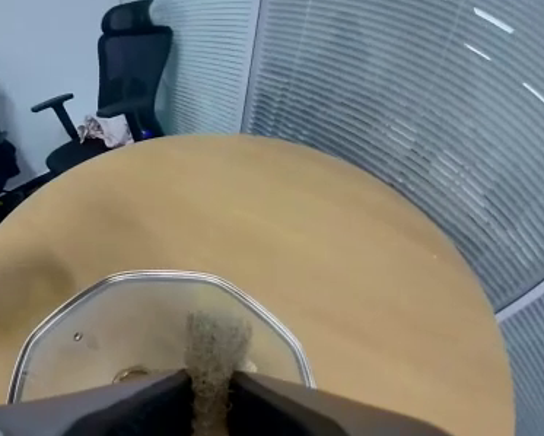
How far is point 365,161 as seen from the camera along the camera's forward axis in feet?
2.22

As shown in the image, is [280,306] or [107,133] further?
[107,133]

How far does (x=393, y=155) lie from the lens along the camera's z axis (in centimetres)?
62.0

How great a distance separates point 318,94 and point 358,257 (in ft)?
1.80

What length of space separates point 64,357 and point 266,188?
0.40m

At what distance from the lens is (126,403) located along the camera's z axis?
4.3cm

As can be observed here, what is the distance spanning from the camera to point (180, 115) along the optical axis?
1157 millimetres

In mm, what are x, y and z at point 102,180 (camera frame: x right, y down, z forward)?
(-304, -85, 333)

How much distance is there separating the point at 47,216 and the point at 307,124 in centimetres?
75.1

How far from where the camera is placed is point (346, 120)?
664 mm

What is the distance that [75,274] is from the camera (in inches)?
7.54

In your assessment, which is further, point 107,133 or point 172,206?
point 107,133

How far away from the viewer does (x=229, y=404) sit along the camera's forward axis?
7.8cm

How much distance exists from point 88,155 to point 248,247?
1118 millimetres

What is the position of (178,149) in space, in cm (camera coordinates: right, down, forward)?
(-20.3, -16.3, 46.9)

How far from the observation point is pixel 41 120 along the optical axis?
100.1 centimetres

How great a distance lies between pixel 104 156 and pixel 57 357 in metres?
0.42

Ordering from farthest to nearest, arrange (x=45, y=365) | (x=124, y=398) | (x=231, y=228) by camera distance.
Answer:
(x=231, y=228)
(x=45, y=365)
(x=124, y=398)

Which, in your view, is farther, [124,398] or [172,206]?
[172,206]

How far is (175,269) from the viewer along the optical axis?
0.24m

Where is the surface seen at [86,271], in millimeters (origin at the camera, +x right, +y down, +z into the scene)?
(-222, 58, 200)

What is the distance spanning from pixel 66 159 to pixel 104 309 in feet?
3.74

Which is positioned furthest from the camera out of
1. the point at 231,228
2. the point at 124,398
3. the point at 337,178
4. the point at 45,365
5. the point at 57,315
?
the point at 337,178
